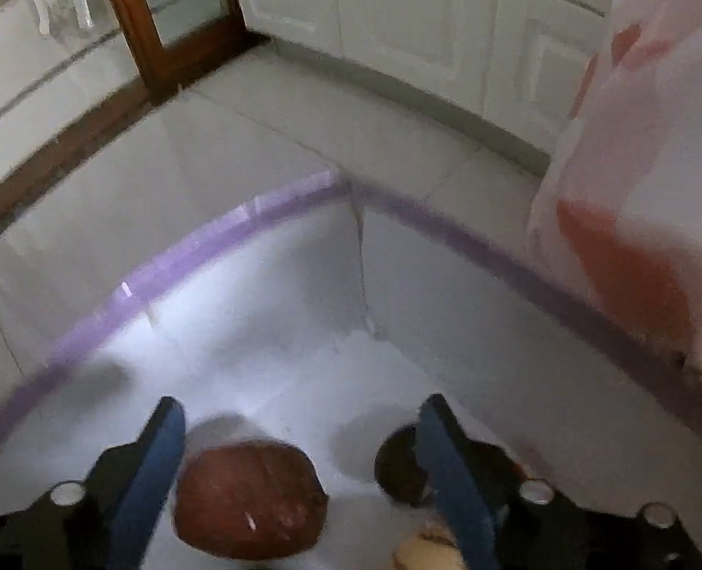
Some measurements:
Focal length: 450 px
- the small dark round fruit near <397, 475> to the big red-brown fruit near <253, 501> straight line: 0.066 m
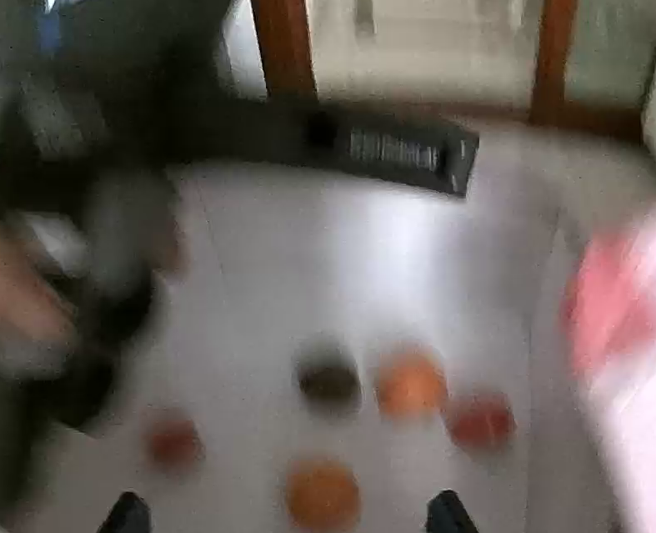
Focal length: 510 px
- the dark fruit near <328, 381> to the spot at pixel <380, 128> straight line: 0.230 m
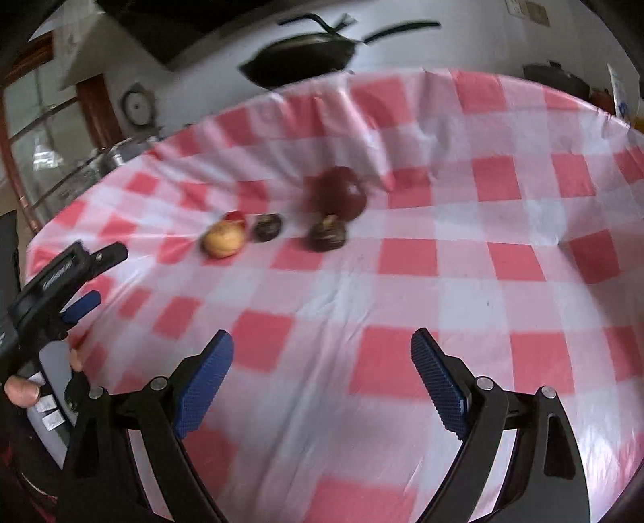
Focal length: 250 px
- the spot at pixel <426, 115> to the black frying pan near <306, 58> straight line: 0.365 m
